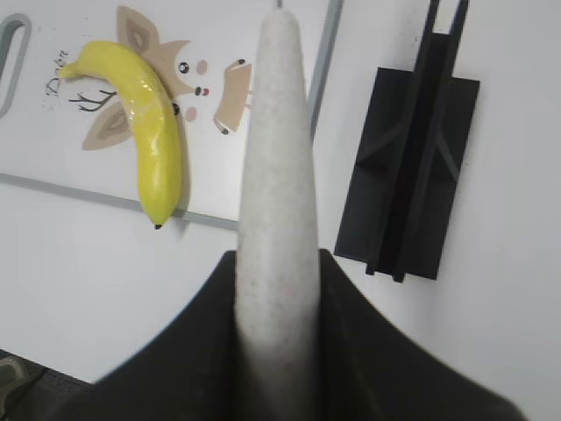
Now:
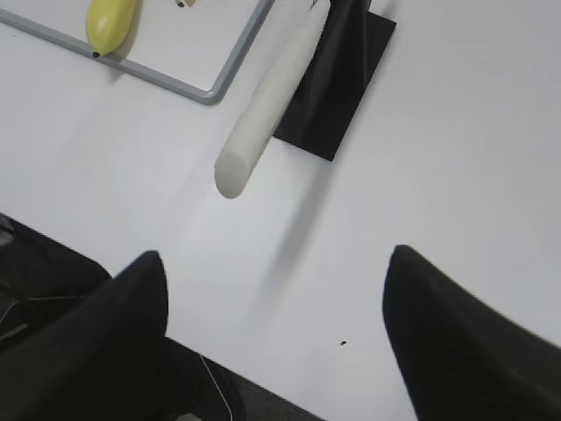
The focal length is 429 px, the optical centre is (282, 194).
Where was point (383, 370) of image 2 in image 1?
out of view
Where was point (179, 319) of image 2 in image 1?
out of view
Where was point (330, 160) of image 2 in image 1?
[434, 277]
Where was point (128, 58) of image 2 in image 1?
[189, 210]
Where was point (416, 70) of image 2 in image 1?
[517, 137]
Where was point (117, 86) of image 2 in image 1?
[185, 236]
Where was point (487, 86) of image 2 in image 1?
out of view
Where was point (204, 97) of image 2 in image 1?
hidden
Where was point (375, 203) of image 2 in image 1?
[501, 319]
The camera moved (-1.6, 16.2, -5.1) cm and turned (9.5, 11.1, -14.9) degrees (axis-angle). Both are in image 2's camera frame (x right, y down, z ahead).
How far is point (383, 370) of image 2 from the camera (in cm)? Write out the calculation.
Same point in image 1: out of view, so can't triangulate
Depth by eye ≈ 32.3 cm
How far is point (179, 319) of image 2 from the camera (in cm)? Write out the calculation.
Same point in image 1: out of view, so can't triangulate
Depth by eye ≈ 33.2 cm
